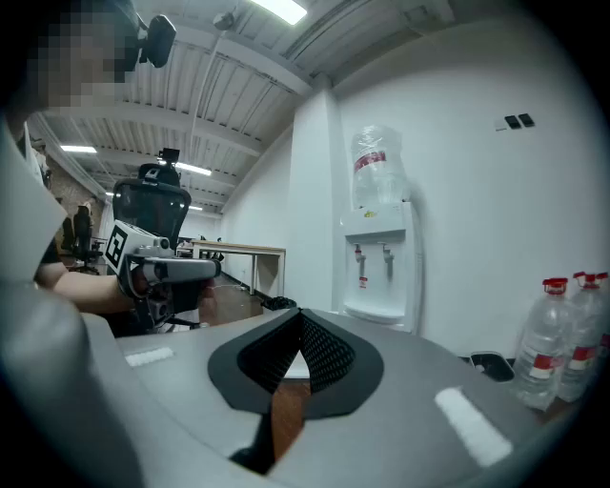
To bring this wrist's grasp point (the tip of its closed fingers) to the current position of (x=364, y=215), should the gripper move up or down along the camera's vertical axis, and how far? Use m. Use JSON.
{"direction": "up", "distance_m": 0.149}

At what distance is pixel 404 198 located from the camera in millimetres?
552

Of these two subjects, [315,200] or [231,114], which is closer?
[315,200]

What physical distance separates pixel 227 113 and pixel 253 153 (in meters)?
0.944

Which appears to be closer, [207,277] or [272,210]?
[207,277]

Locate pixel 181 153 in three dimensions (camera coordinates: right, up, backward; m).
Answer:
(-2.964, 2.081, -2.586)

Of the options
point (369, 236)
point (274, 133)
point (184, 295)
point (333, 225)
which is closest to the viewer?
point (184, 295)

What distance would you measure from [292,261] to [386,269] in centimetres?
85.7

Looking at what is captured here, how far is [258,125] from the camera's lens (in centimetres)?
224.7

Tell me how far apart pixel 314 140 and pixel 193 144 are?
10.190 ft

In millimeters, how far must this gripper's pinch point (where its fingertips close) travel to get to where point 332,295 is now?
869

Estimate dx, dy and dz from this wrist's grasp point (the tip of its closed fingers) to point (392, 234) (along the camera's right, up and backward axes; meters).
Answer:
(0.335, 0.068, -0.375)

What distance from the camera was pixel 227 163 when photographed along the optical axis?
3293mm

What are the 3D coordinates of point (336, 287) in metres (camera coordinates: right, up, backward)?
(0.226, -0.323, -0.923)

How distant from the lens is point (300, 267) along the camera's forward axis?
1146mm

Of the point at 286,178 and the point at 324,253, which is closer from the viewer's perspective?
the point at 324,253

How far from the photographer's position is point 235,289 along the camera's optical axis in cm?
264.7

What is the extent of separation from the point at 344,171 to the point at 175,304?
4.281 feet

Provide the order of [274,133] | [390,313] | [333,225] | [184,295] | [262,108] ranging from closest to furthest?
[184,295] < [390,313] < [333,225] < [262,108] < [274,133]

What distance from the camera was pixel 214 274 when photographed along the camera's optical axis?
152 mm

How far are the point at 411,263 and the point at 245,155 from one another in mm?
3794

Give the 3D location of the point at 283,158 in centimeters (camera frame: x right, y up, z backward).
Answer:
(-31.1, 128.4, -211.8)

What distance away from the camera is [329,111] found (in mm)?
1151

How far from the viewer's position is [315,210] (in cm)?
109.8

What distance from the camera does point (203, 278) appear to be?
0.138m

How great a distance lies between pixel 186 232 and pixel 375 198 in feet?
17.433

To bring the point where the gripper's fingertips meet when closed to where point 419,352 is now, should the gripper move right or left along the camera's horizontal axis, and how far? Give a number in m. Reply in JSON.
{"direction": "right", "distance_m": 0.062}
